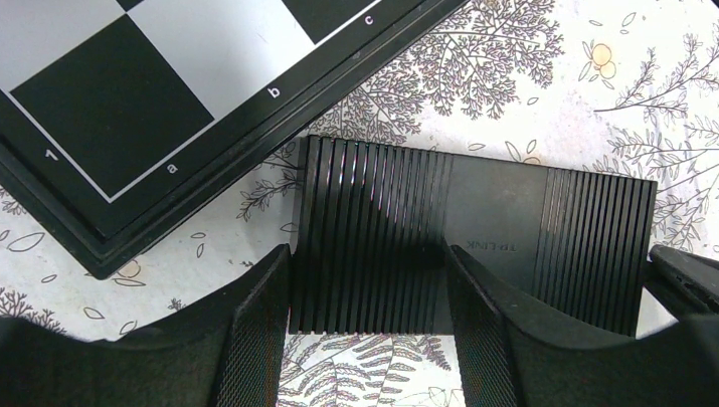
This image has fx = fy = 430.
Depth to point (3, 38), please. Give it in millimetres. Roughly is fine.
About 110 mm

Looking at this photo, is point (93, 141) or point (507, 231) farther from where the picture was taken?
Point (507, 231)

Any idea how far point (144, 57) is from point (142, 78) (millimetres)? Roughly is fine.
About 6 mm

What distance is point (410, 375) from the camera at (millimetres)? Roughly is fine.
About 181 mm

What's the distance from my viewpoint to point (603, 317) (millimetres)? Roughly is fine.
About 165 mm

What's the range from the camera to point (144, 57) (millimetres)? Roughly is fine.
About 117 mm

